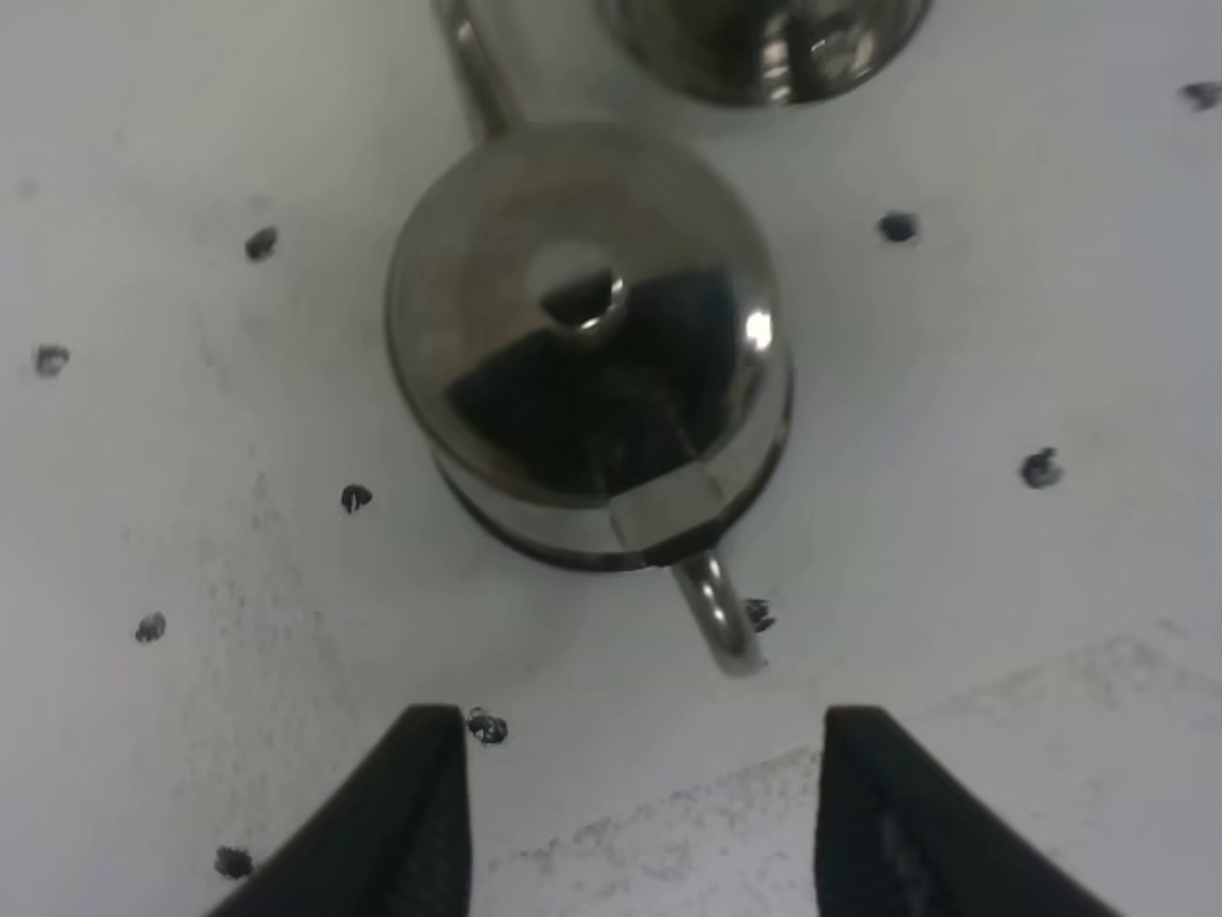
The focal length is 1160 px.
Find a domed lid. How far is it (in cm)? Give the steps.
Pixel: (583, 291)
Opposite edges: (403, 389), (755, 226)
Apparent size = √((755 - 403)² + (389 - 226)²) = 388 px
Real size ≈ 7.4 cm
Distance from the camera = focal length × real size / apparent size = 1160 × 7.4 / 388 = 22.1 cm
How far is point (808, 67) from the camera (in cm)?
30.4
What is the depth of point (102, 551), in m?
0.312
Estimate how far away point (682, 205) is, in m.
0.218
